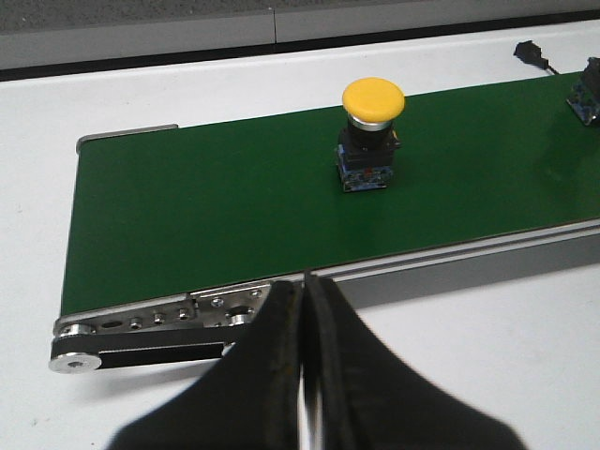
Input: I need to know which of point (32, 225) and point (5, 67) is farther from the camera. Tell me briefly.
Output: Point (5, 67) is the farther one.
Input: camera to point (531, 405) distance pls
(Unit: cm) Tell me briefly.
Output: That's 30.9 cm.
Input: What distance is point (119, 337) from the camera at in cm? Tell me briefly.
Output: It's 26.9 cm away.
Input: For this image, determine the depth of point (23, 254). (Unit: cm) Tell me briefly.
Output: Point (23, 254) sits about 37.9 cm away.
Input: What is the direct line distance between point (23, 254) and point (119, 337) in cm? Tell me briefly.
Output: About 16.7 cm apart.
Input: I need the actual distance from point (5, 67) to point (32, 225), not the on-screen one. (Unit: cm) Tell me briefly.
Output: roughly 22.5 cm
